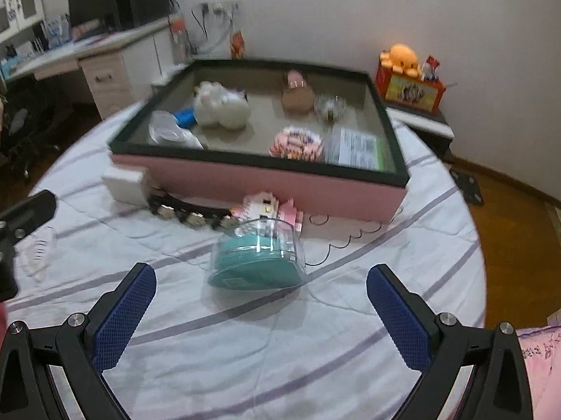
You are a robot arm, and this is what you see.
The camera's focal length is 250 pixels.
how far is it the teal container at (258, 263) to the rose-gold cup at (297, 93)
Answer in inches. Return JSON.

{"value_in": 9.6}

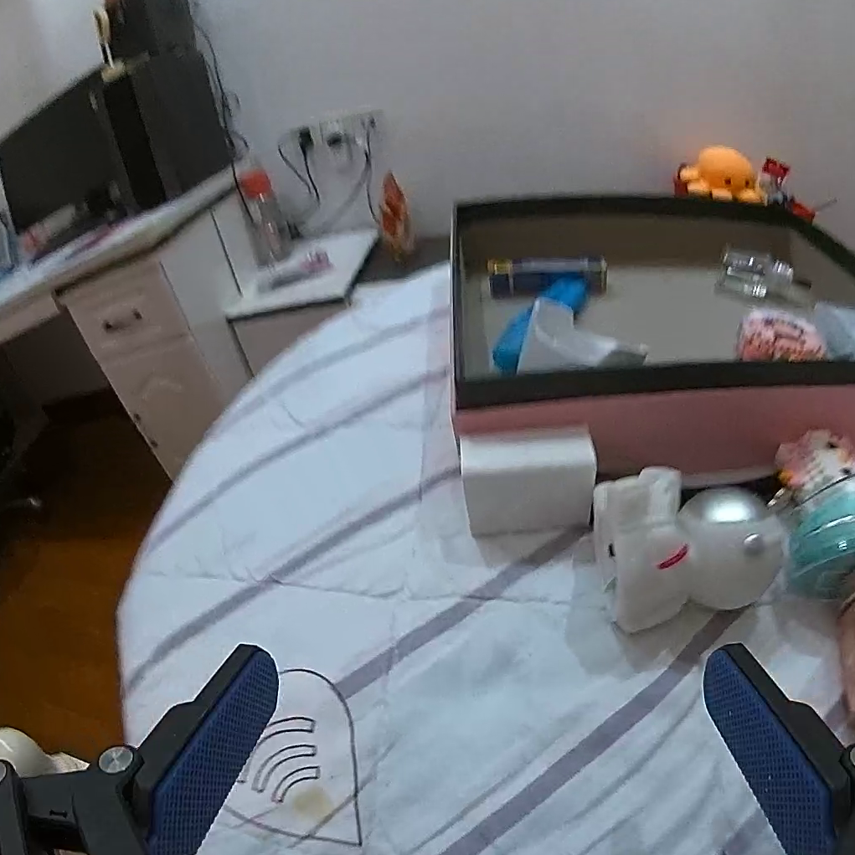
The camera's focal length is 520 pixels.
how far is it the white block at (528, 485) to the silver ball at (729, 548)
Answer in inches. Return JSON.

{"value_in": 2.9}

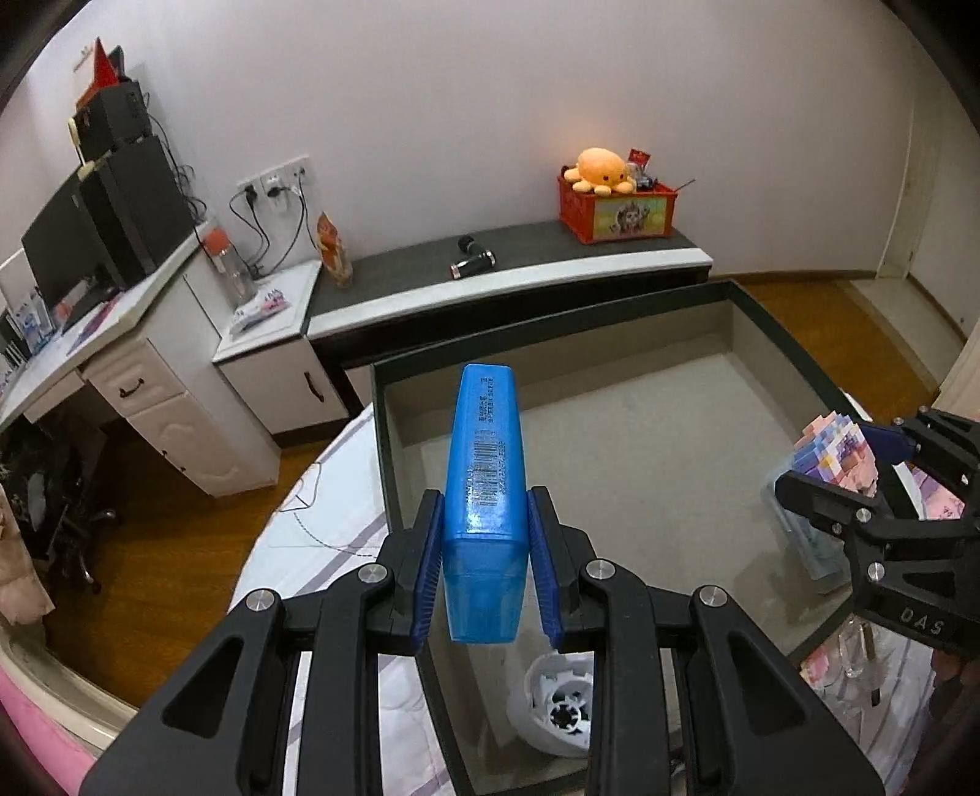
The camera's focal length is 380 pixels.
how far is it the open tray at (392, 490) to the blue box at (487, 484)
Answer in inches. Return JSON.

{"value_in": 3.2}

